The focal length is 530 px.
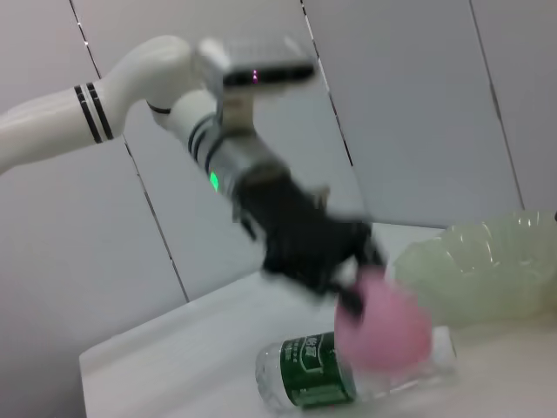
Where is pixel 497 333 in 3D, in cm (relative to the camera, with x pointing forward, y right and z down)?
(50.4, 20.2, 11.6)

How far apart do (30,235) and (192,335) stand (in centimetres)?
33.1

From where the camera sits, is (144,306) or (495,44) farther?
(144,306)

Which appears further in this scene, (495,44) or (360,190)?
(360,190)

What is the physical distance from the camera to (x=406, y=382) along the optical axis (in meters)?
0.466

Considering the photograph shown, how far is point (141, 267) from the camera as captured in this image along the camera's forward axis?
944 millimetres

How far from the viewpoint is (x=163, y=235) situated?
957mm

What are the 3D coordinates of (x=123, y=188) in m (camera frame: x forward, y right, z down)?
(0.927, -0.282, -0.038)

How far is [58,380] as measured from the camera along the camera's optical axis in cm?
90.0

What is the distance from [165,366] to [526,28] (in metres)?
0.614

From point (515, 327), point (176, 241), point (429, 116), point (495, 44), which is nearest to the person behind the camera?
point (515, 327)

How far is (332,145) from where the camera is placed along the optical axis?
1.067m

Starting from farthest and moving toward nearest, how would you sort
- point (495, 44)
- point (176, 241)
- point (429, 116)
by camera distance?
point (176, 241) → point (429, 116) → point (495, 44)

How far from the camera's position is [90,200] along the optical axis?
0.909 m

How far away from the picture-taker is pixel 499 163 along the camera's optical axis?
732mm

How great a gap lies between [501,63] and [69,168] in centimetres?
68.4

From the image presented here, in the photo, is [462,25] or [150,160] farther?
[150,160]

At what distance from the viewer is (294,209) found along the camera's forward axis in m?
0.443

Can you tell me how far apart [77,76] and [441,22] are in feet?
1.916

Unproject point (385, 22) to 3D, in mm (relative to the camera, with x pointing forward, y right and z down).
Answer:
(834, 158, -295)

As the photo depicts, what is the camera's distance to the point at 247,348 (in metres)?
0.673

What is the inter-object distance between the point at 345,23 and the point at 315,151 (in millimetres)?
248

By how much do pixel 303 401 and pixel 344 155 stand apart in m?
0.674
